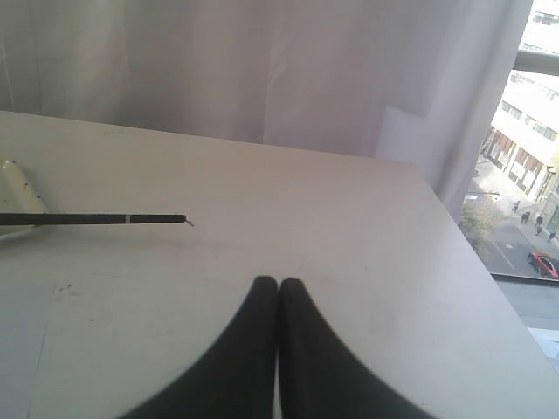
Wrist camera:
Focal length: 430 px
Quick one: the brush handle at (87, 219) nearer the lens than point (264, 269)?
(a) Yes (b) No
(b)
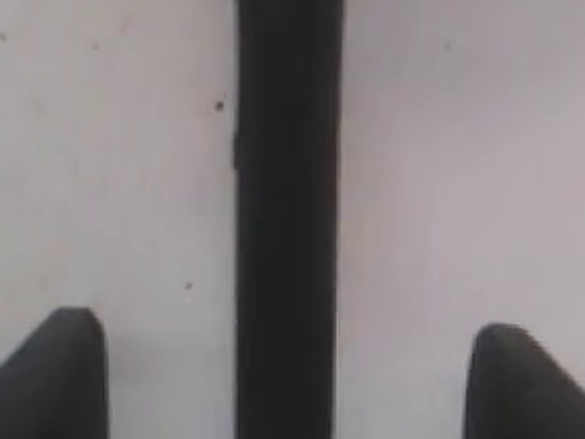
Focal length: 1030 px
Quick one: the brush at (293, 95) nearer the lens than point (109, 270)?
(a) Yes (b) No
(a)
